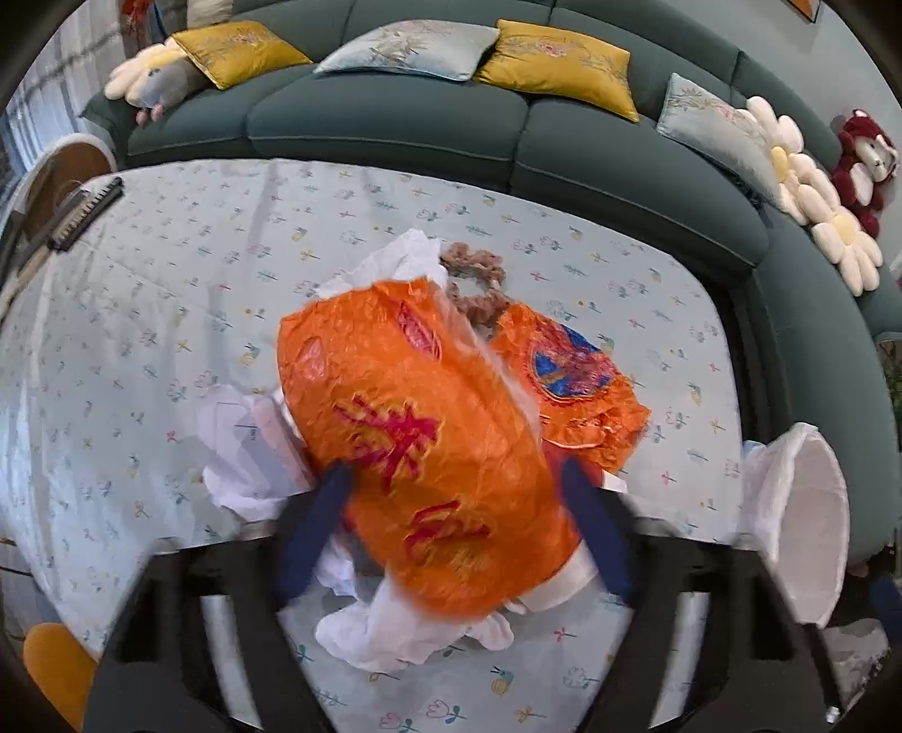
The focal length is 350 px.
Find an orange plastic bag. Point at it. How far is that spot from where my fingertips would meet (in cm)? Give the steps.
Where the fingertips would meet: pixel (451, 457), depth ≈ 13.1 cm
Orange plastic bag: pixel (389, 383), depth ≈ 10.8 cm
Forward = object depth − fingertip depth = 10.8 − 13.1 = -2.3 cm
Right of the fingertips ≈ -1.9 cm
Down from the fingertips ≈ -3.0 cm
Total distance = √(forward² + right² + down²) = √((-2.3)² + (-1.9)² + (-3.0)²) = 4.2 cm
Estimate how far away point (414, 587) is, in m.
0.112
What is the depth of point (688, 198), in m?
0.589
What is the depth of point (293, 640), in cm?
14.0
